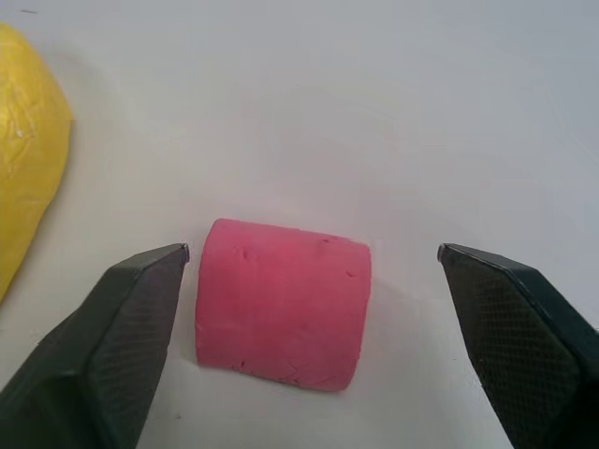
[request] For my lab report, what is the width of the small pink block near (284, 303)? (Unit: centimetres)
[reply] 4.4 cm.
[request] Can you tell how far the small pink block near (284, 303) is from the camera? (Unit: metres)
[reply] 0.094 m.
